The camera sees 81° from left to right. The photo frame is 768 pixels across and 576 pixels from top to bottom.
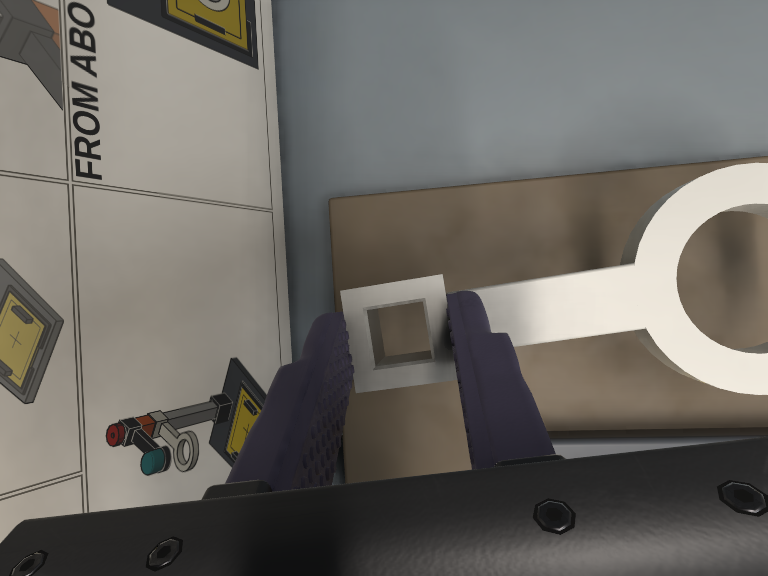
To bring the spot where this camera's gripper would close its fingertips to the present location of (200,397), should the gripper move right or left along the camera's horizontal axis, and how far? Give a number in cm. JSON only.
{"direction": "left", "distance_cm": 8.3}

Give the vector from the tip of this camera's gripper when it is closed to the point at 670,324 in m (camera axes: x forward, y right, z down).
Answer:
(-0.005, 0.088, -0.002)

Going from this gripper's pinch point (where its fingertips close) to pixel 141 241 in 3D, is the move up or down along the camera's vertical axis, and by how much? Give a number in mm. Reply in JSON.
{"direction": "up", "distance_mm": 32}

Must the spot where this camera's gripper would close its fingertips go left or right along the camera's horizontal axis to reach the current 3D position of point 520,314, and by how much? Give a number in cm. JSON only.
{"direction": "right", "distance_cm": 4.1}

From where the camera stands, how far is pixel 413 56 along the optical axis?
0.23m

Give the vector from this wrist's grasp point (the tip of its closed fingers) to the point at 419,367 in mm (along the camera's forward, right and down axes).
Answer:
(-6, 6, 12)

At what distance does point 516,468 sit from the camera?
61mm

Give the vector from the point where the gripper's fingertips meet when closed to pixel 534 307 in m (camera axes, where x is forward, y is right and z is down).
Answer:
(0.002, 0.046, -0.007)

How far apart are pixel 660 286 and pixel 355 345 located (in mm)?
102

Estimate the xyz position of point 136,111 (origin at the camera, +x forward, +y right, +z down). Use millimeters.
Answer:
(178, -97, -69)

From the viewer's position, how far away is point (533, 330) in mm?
153

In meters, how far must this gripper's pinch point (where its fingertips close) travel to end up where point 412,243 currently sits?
0.08

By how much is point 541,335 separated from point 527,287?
1.7cm

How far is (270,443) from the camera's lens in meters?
0.10

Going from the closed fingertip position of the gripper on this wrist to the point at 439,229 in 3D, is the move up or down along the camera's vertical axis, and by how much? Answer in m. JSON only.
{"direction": "up", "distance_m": 0.042}

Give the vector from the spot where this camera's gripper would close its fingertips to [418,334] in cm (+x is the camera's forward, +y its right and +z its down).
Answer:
(6.6, 1.1, 0.9)

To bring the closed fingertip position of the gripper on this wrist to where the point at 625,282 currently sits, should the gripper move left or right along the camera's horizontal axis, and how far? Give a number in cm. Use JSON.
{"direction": "right", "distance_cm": 7.5}

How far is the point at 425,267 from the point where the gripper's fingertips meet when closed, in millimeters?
72

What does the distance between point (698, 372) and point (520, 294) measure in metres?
0.06

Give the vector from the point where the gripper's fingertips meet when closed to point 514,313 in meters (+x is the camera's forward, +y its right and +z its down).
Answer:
(0.002, 0.039, -0.005)
